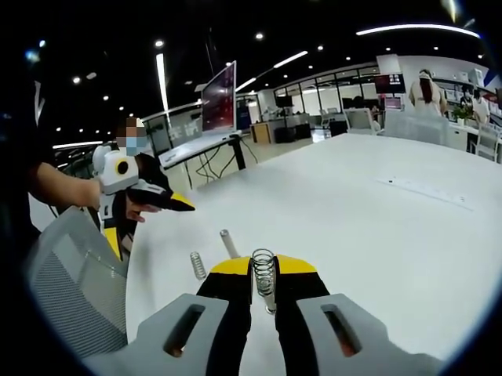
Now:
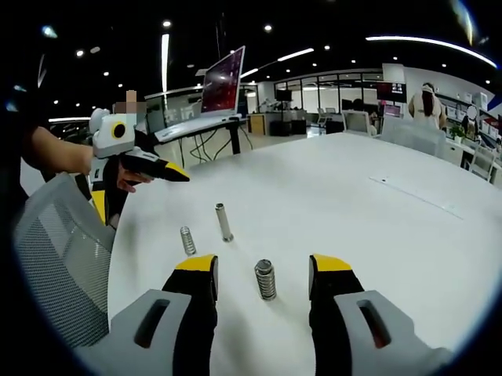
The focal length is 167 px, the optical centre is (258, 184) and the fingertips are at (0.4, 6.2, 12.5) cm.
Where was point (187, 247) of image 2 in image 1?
[197, 272]
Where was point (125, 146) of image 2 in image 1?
[130, 180]
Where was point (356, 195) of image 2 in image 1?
[362, 201]
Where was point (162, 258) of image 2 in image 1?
[176, 282]
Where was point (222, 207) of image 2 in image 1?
[227, 234]
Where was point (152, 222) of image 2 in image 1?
[164, 247]
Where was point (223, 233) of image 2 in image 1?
[231, 256]
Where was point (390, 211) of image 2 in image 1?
[397, 214]
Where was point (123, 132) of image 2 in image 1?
[126, 169]
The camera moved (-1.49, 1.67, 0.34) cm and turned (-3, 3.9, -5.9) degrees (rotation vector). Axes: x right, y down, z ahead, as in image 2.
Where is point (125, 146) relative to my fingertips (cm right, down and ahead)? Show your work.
Same point in image 1: (130, 180)
Lens distortion: too large to triangulate
Estimated depth ≈ 20.1 cm
Right of the camera ≈ -21.6 cm
Down from the camera ≈ -6.3 cm
From the fingertips = (right, down, depth) - fingertips = (-21.6, -6.3, 20.1) - (0.4, 6.2, 12.5) = (-22.0, -12.5, 7.6) cm
Between the fingers? no
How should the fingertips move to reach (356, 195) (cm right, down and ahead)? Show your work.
Same point in image 1: (362, 201)
Lens distortion: too large to triangulate
Estimated depth ≈ 29.5 cm
Right of the camera ≈ 19.8 cm
Down from the camera ≈ 2.2 cm
From the fingertips = (right, down, depth) - fingertips = (19.8, 2.2, 29.5) - (0.4, 6.2, 12.5) = (19.4, -4.0, 17.0) cm
Between the fingers? no
